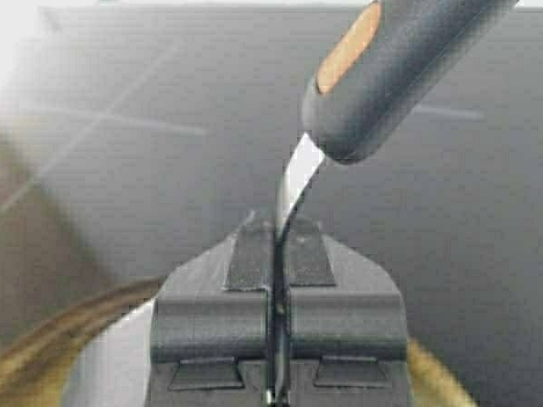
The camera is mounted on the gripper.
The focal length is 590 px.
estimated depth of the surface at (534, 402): 24.2 centimeters
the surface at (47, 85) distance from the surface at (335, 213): 37.9 centimeters
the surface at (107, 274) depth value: 38.1 centimeters
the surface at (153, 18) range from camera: 65.4 centimeters
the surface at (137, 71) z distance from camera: 57.1 centimeters
